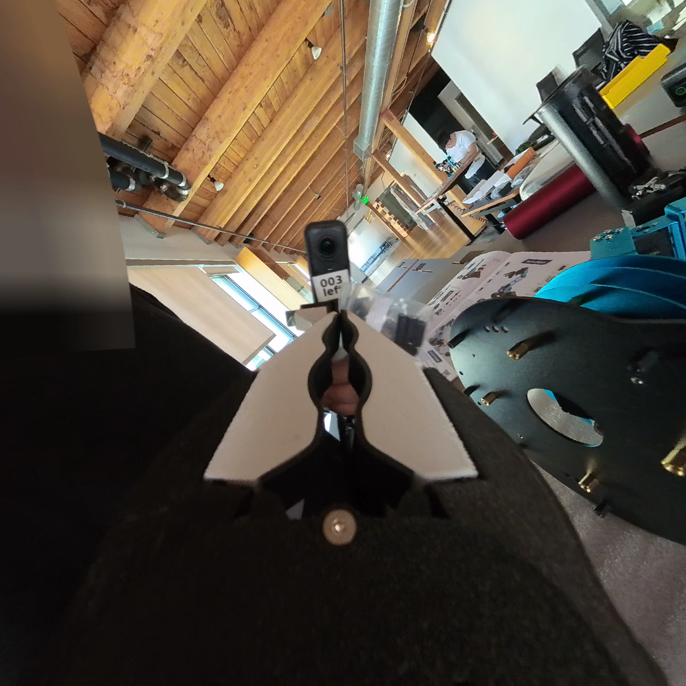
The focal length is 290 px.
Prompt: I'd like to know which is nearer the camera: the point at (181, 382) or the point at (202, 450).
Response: point at (202, 450)

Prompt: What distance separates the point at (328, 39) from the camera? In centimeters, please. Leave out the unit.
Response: 376.7

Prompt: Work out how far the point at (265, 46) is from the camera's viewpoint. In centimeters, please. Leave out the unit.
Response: 284.7

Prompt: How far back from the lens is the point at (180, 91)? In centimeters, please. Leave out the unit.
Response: 260.2

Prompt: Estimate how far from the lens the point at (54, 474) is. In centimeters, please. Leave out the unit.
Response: 17.2

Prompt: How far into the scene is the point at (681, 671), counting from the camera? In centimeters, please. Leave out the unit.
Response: 12.3

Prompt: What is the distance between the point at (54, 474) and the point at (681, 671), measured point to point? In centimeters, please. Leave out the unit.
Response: 32.8

